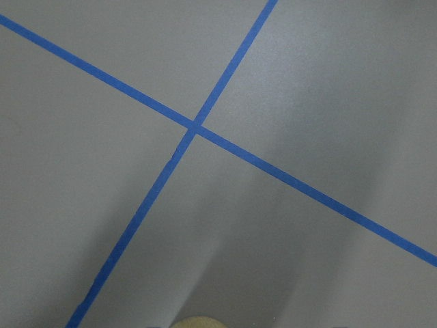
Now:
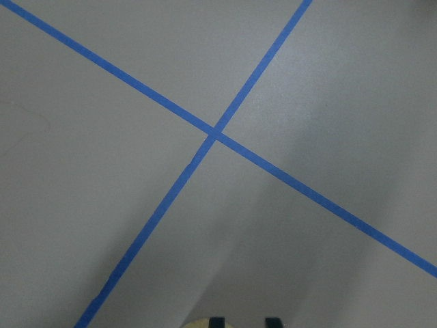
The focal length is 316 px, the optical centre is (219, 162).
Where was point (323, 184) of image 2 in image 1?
[308, 173]
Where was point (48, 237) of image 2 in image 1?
[28, 245]
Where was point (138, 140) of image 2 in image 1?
[115, 138]
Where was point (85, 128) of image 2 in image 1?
[59, 129]
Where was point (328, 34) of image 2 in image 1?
[308, 15]
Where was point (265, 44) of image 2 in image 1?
[243, 30]
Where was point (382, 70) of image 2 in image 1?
[365, 50]
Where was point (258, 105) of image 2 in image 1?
[238, 95]
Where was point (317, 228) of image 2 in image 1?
[303, 218]
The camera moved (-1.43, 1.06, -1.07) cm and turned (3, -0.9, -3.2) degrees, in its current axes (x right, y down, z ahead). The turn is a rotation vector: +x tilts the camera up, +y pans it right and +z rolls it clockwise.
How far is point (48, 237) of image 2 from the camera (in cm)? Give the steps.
In image 1: (28, 245)
Lens distortion: small
Corrected for the turn = (28, 245) rotated by (-3, 0.9, 3.2) degrees = (27, 251)
Disparity in x = 27 - 48 = -21 px
Pixels from centre = 27 - 219 = -192 px
Depth = (focal length * move right - pixels from centre * move ahead) / disparity = (316 * (-1.43) - (-192) * (-1.07)) / (-21) = (-451.88 - 205.44) / (-21) = -657.32 / (-21) = 31.3 cm
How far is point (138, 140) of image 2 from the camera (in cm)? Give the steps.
In image 1: (115, 138)
Lens distortion: small
Corrected for the turn = (115, 138) rotated by (-3, 0.9, 3.2) degrees = (122, 149)
Disparity in x = 122 - 138 = -16 px
Pixels from centre = 122 - 219 = -97 px
Depth = (focal length * move right - pixels from centre * move ahead) / disparity = (316 * (-1.43) - (-97) * (-1.07)) / (-16) = (-451.88 - 103.79) / (-16) = -555.67 / (-16) = 34.7 cm
